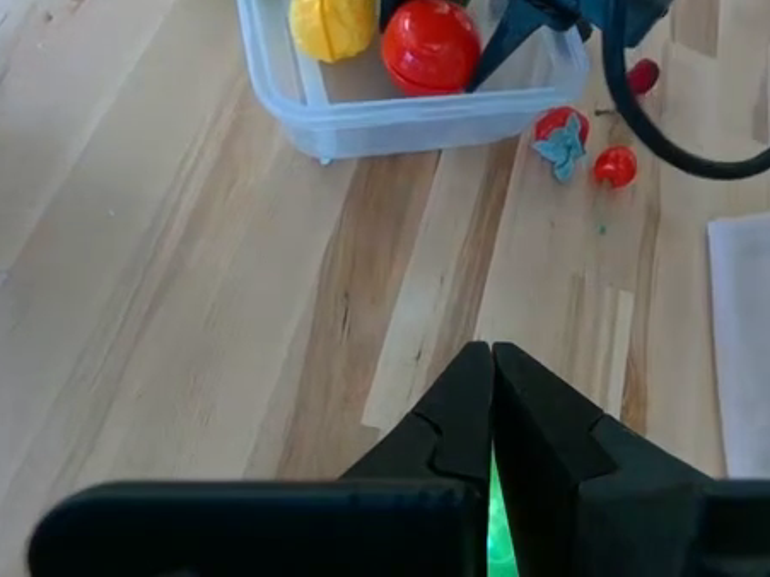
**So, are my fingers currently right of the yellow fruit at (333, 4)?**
Yes.

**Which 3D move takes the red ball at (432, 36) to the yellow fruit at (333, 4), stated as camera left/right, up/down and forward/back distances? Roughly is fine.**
5 centimetres to the left, 2 centimetres up and 0 centimetres forward.

